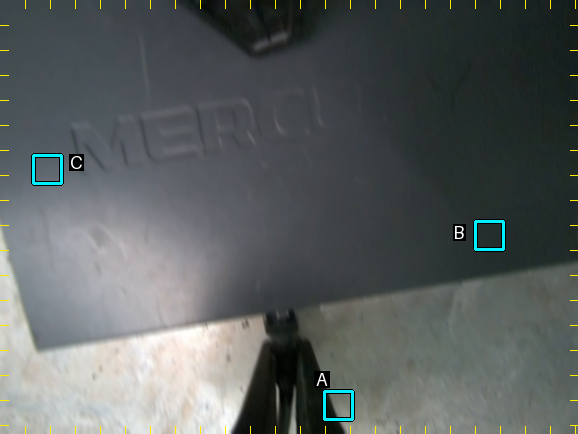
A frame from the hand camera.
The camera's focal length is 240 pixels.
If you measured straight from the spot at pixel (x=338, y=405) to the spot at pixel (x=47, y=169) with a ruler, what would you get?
0.127 m

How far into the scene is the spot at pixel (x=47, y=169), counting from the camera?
0.065 m

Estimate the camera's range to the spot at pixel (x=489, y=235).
0.074 m

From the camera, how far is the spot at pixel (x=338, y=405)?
0.103 m

